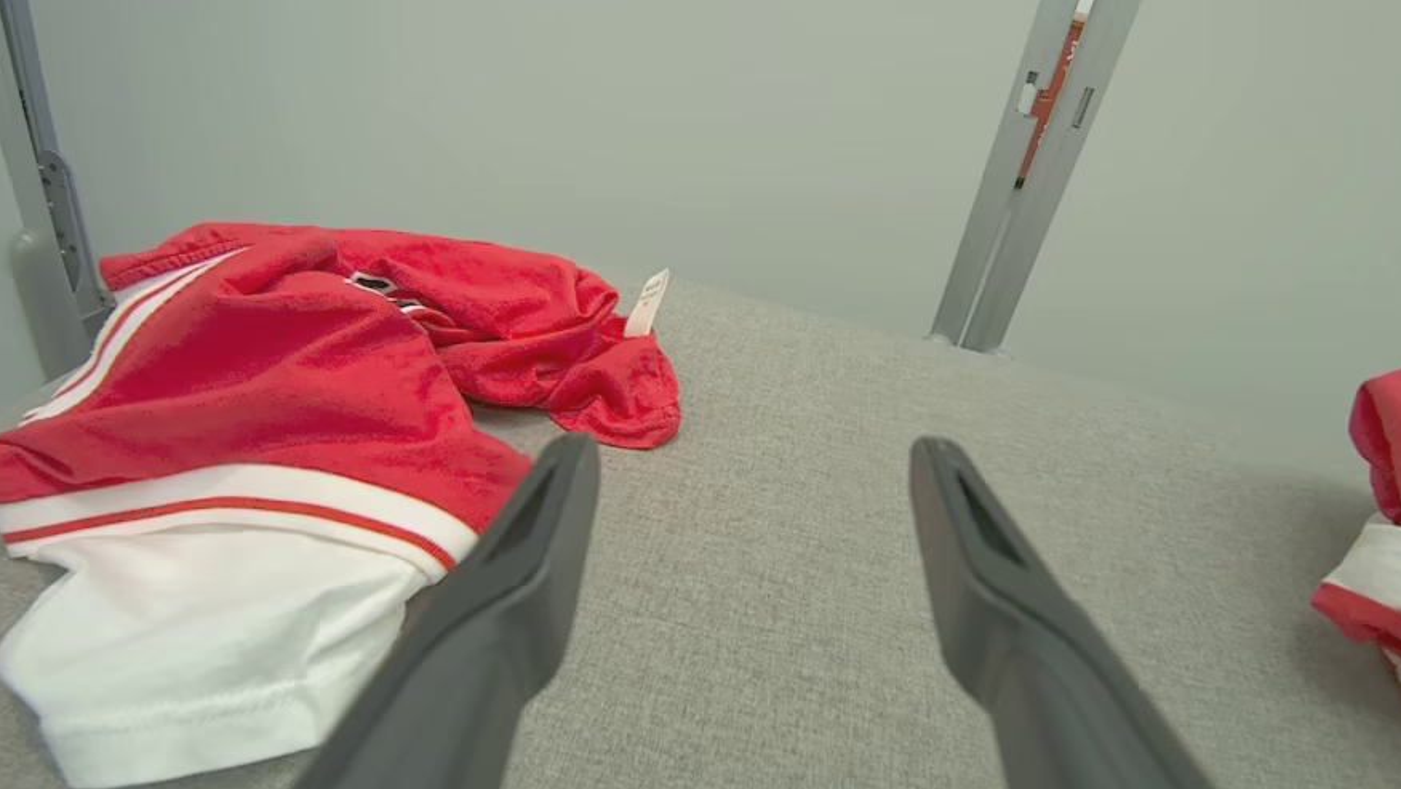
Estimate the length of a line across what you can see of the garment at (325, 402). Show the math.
True size ≈ 22.9 cm
Edge pixels: (5, 680), (505, 248)
Size in the image = √((505 − 5)² + (680 − 248)²) = 661 px
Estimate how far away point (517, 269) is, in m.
0.34
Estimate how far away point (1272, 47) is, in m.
0.66
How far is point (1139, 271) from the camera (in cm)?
76.6
